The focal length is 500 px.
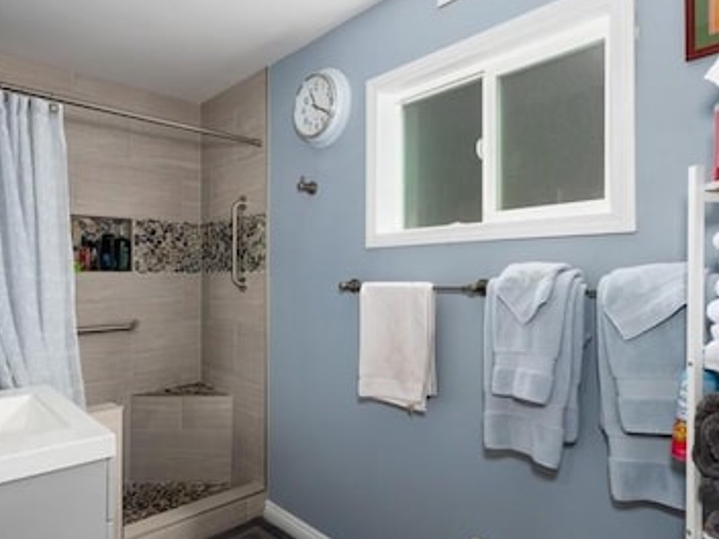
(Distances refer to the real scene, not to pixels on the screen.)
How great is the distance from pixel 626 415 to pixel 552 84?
0.97 meters

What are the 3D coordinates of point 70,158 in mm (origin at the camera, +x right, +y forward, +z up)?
(-1428, 2657, 547)

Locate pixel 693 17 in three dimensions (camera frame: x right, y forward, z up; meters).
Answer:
(0.76, 1.11, 0.57)

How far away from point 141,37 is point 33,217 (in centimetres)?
92

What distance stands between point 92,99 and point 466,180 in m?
2.10

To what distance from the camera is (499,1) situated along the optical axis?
152 centimetres

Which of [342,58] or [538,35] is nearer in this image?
[538,35]

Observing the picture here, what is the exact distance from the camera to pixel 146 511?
2.45 meters

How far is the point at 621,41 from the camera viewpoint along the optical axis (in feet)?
4.04

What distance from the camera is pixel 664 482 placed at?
1.10 meters

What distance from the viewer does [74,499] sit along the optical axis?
3.94 feet

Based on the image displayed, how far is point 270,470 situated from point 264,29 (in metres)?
2.00

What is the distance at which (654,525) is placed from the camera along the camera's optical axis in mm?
1143

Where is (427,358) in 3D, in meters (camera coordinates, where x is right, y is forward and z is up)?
(0.24, 1.64, -0.30)

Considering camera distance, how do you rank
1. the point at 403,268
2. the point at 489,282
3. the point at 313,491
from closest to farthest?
the point at 489,282 → the point at 403,268 → the point at 313,491

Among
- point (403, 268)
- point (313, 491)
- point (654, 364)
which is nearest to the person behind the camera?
point (654, 364)

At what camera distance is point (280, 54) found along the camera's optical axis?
2.40m

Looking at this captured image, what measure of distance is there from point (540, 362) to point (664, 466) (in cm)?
37

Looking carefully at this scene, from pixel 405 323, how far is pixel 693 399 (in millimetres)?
924

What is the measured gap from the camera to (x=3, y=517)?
3.69ft

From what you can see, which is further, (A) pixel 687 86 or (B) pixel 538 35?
(B) pixel 538 35

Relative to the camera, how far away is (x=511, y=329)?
4.44 ft
